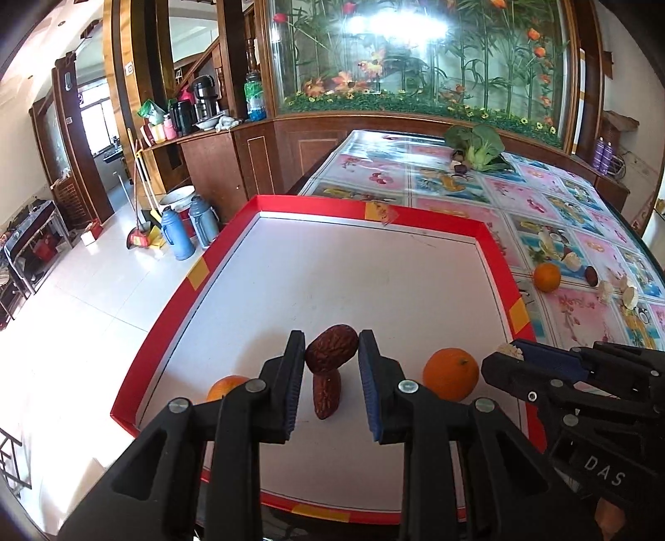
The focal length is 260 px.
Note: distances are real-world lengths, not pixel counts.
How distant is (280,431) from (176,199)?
1.810m

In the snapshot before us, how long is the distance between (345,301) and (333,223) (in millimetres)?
105

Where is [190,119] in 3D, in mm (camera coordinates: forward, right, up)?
(1153, -828, 925)

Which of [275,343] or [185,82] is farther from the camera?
[185,82]

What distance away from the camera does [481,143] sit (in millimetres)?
385

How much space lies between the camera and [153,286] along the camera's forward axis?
4.279ft

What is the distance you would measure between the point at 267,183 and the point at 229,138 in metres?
0.365

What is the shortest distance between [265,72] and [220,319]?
139.7 cm

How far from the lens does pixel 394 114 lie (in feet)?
3.446

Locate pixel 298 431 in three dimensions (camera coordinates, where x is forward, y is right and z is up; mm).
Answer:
(119, -17, -85)

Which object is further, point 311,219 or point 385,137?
point 385,137

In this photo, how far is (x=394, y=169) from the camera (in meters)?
0.407

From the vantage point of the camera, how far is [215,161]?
4.114 ft

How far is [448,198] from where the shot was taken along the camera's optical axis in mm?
328

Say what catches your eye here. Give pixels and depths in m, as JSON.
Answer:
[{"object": "red date", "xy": [331, 348], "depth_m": 0.110}, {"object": "red-rimmed tray", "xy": [495, 266], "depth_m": 0.198}]

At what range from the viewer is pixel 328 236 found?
24.7cm

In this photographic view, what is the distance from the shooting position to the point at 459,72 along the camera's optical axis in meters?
0.870

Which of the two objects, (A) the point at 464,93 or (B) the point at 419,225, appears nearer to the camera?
(B) the point at 419,225
